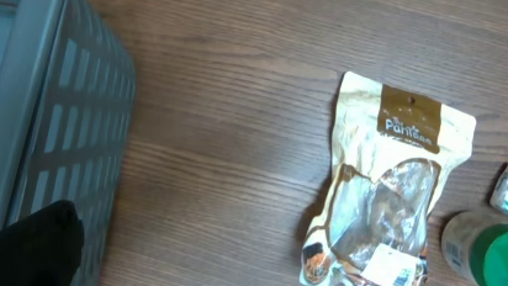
**Question:** alignment move for the printed barcode located at <402, 280>? Use inches. Return JSON. Use signs: + is right and up.
**Answer:** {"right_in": 4.7, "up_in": -10.7}

**Question:** How should the TCP move, along its own three axes, to reach the grey slatted basket located at <10, 70>? Use inches. Return JSON. Count right and up and forward as positive.
**Answer:** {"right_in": -4.1, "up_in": 0.3, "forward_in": 2.7}

**Question:** Robot, how far forward along the tool axis is the printed barcode located at <402, 280> from your fingertips? Use inches. Return JSON.
**Answer:** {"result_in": 7.6}

